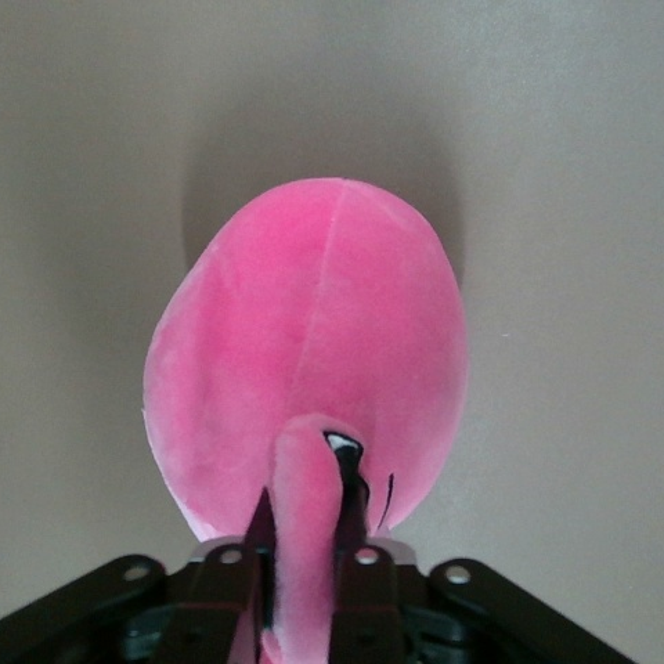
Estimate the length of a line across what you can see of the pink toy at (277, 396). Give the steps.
True span ~ 12.8 cm
Opposite edges: (158, 324), (429, 488)
Span in pixels = sqrt((429 - 158)**2 + (488 - 324)**2) = 317 px
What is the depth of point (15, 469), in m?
0.395
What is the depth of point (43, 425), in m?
0.371
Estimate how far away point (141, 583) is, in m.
0.110
